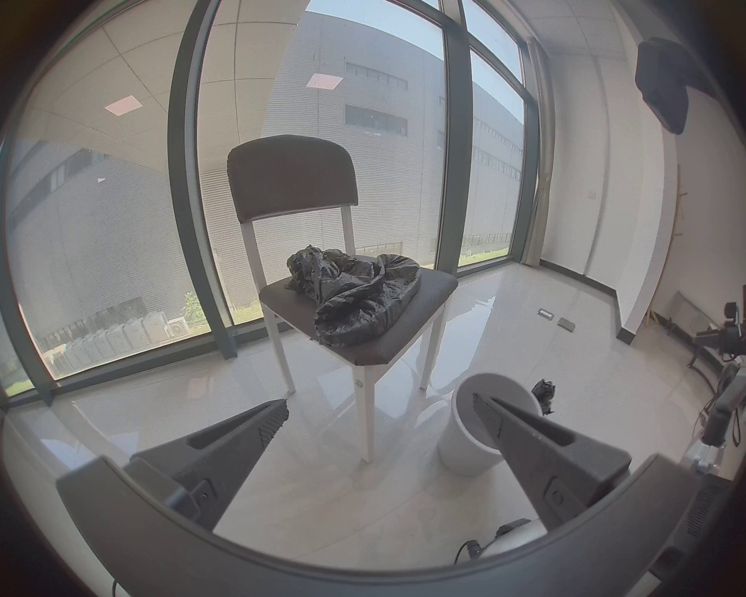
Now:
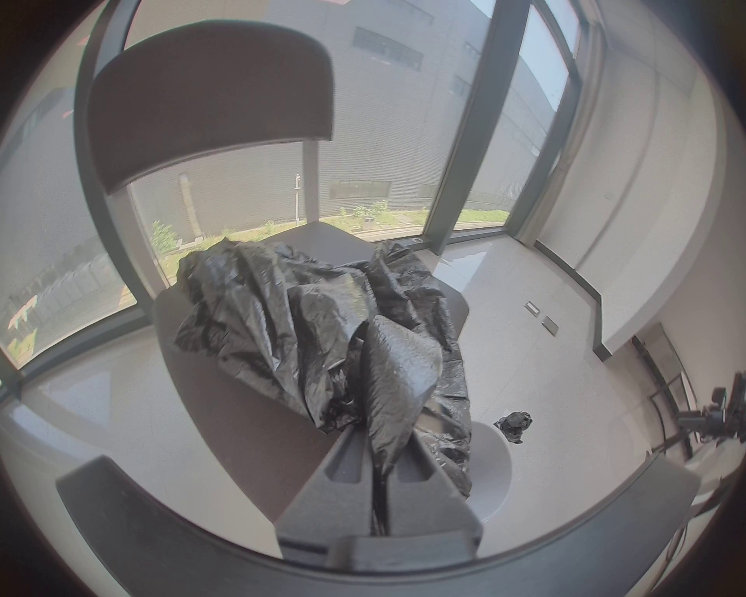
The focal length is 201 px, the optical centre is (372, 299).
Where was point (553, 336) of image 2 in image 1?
[571, 332]
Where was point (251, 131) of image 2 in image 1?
[318, 202]
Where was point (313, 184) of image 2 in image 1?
[349, 234]
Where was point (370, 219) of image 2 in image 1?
hidden
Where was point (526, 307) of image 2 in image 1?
[539, 314]
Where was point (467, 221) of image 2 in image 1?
[475, 259]
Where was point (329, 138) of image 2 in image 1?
[356, 203]
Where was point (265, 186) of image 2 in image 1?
[310, 245]
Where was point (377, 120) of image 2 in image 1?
[381, 190]
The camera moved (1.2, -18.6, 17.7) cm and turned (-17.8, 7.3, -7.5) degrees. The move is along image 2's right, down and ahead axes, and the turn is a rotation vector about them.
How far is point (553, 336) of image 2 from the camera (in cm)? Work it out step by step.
Match in image 1: (571, 332)
Lens distortion: too large to triangulate
Depth ~ 97.4 cm
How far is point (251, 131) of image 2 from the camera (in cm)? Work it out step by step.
Match in image 1: (318, 202)
Lens distortion: too large to triangulate
Depth ~ 20.8 cm
